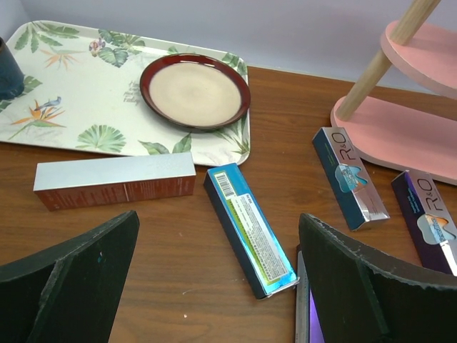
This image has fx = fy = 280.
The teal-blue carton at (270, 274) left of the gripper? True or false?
False.
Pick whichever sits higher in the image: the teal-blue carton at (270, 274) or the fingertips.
The fingertips.
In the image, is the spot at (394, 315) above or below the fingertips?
Below.
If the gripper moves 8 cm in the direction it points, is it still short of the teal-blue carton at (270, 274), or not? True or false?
False.
